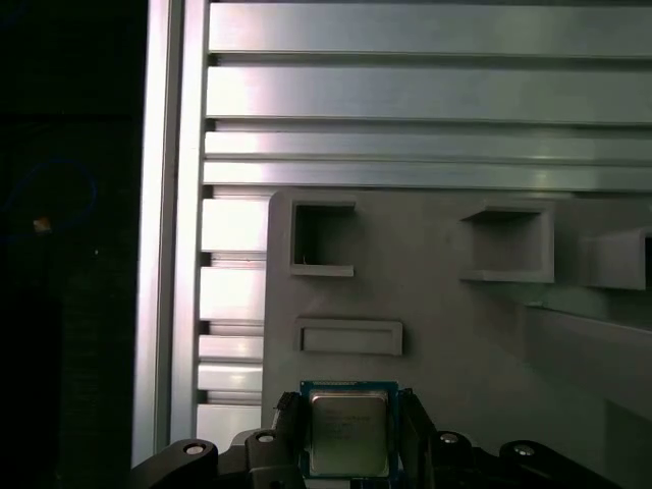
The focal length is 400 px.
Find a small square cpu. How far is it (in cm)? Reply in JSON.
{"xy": [351, 413], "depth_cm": 14.4}
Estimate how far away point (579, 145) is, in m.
0.235
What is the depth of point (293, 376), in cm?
22.5
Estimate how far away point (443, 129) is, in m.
0.237
